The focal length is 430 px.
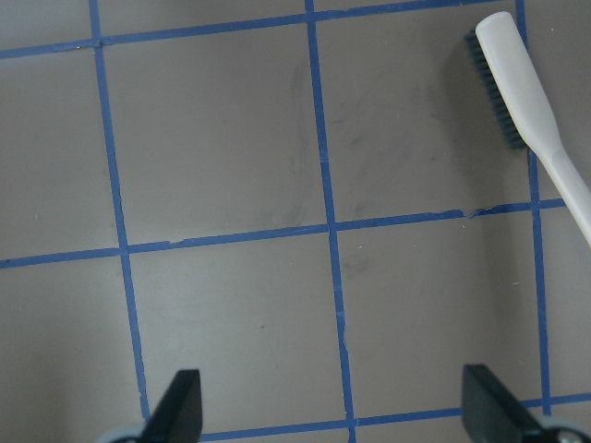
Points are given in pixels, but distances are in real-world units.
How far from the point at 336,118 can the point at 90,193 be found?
0.297 meters

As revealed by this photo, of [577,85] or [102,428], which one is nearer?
[577,85]

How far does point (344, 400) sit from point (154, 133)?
0.388 m

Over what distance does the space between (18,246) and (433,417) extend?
53.6 centimetres

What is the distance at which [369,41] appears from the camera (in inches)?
18.94

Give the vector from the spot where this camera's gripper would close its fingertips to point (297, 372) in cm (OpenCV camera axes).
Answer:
(-1.5, 12.5, 35.4)

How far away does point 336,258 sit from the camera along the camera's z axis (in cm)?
50.2

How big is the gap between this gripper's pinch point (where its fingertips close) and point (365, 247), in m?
0.348

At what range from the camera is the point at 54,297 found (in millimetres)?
506

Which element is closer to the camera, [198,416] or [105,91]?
[198,416]

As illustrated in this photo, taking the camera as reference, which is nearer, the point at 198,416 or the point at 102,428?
the point at 198,416

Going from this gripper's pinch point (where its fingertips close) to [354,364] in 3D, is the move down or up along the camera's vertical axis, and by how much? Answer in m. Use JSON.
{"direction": "down", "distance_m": 0.115}

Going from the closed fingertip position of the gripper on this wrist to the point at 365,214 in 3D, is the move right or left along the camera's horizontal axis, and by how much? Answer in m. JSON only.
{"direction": "right", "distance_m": 0.064}

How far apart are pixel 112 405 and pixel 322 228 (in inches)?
13.17

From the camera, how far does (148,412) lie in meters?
0.518

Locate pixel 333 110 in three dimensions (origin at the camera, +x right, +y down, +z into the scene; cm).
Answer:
(3.7, -12.4, 48.8)

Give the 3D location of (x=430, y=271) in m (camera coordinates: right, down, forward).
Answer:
(0.153, 0.063, 0.503)

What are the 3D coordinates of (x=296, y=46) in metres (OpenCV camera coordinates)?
(-0.005, -0.195, 0.482)

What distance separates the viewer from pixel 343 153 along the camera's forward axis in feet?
1.614

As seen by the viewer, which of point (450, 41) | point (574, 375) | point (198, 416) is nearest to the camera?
point (198, 416)

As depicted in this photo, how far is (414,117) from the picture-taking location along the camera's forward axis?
48.8 cm

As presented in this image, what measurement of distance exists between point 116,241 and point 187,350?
0.506 feet

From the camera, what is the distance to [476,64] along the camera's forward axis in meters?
0.482

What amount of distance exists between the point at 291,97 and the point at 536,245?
33.4cm

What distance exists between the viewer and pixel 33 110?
0.488 m

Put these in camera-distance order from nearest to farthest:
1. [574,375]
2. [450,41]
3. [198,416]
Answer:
[198,416] → [450,41] → [574,375]

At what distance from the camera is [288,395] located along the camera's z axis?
0.516 metres
